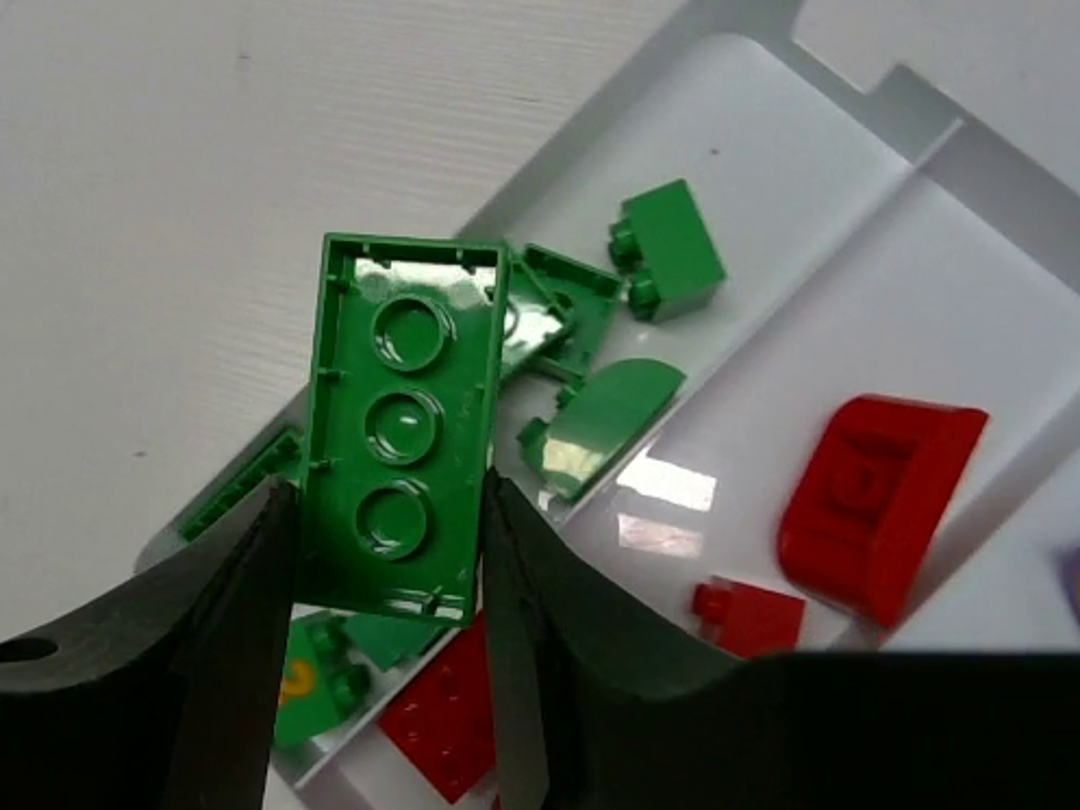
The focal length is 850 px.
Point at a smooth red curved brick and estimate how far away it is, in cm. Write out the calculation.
Location: (878, 500)
Edge pixels: (826, 600), (914, 401)
Apparent size = √((914 - 826)² + (600 - 401)²) = 218 px
Actual size ≈ 5.9 cm
Distance from the camera = focal length × actual size / apparent size = 850 × 5.9 / 218 = 23.0 cm
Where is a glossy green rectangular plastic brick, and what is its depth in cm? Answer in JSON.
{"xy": [403, 415], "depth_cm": 14.3}
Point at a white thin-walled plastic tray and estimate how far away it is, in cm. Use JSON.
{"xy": [939, 133], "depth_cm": 24.2}
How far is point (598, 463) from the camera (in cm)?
23.3
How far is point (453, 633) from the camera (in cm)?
23.4
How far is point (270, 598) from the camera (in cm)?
11.6
